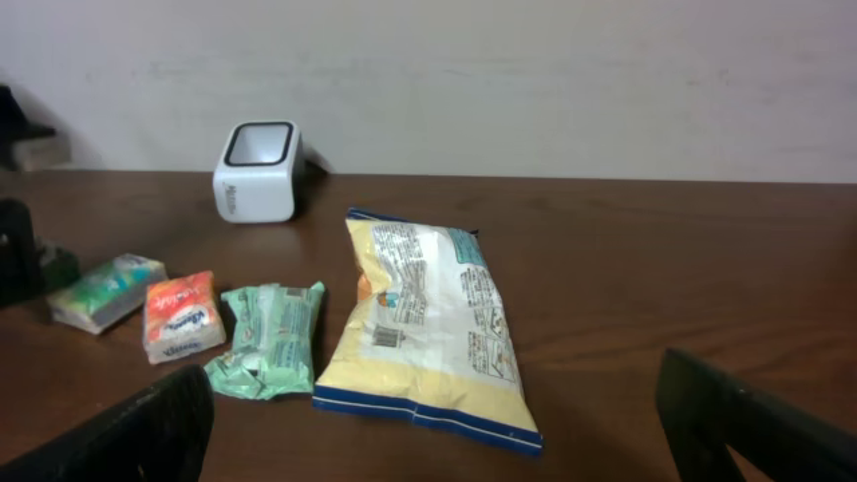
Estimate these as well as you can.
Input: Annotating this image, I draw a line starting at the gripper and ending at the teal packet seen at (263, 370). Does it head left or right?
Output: Left
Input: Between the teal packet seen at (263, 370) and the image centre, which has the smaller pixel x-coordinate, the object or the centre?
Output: The object
